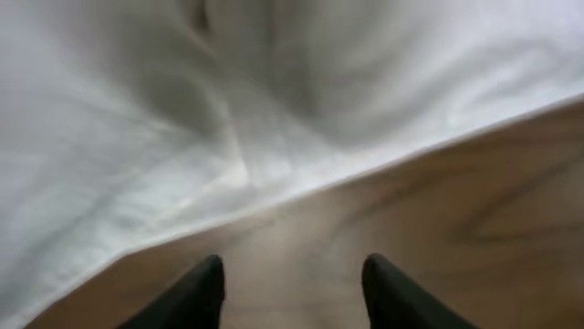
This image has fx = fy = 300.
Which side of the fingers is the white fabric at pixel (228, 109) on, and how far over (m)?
0.030 m left

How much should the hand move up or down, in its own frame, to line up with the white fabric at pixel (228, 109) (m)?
0.035 m up

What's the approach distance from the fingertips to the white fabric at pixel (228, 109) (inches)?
2.5 in

